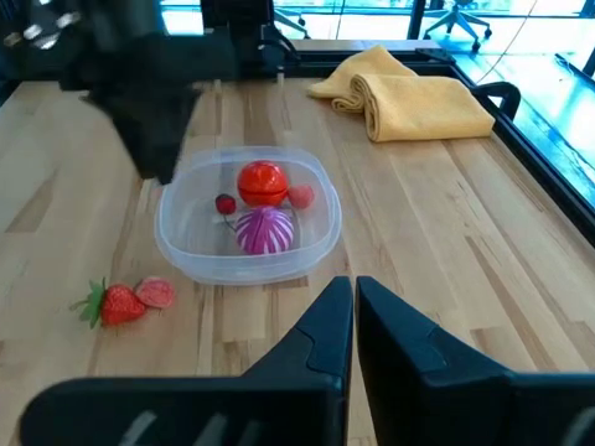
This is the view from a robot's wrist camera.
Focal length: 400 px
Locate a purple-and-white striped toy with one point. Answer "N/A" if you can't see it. (265,229)
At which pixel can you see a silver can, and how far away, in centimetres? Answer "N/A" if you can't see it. N/A
